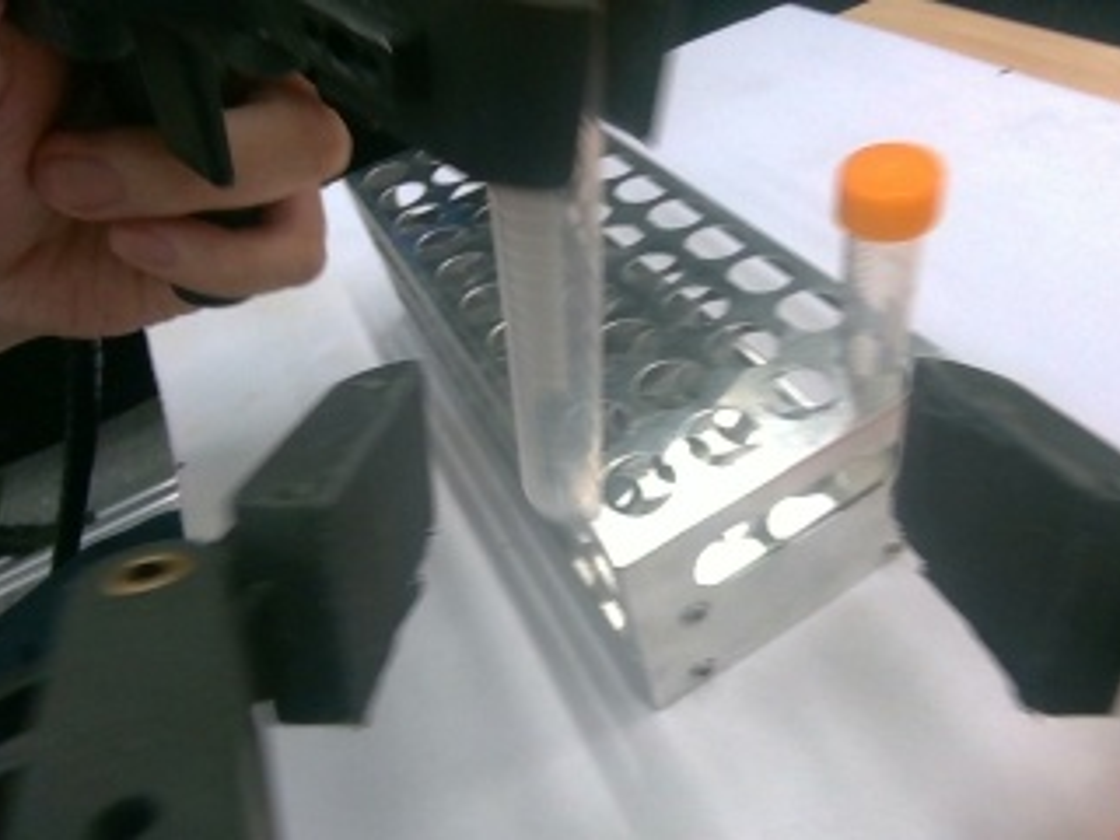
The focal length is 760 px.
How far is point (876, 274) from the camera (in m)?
0.167
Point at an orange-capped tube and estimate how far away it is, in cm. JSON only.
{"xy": [894, 176], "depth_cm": 15.3}
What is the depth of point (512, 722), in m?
0.220
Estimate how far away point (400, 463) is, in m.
0.086
